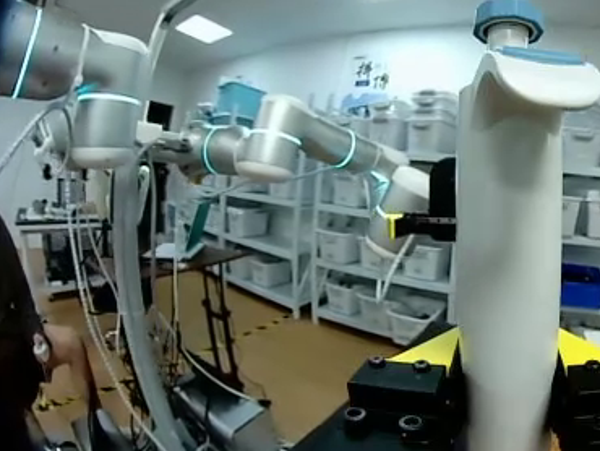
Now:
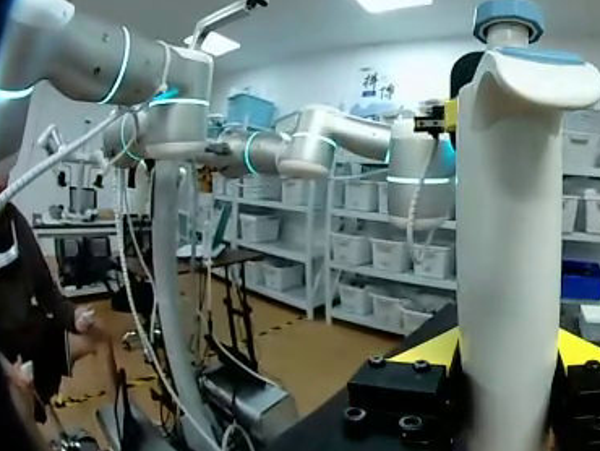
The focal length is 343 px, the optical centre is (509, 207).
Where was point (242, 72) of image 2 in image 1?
[233, 59]
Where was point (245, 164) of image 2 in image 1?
[204, 163]
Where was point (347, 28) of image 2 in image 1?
[342, 14]
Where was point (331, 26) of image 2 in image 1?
[325, 12]
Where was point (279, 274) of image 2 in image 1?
[266, 271]
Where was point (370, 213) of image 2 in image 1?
[359, 209]
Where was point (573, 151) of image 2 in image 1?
[576, 149]
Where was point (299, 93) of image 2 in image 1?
[290, 82]
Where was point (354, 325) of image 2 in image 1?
[341, 326]
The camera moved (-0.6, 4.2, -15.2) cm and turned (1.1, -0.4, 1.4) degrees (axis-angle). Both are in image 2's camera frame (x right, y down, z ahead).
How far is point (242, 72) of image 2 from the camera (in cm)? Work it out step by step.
In image 1: (233, 59)
Lens distortion: too large to triangulate
Depth by eye ≈ 329.6 cm
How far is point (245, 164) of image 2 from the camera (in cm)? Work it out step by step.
In image 1: (204, 163)
Lens distortion: too large to triangulate
Depth by eye ≈ 74.4 cm
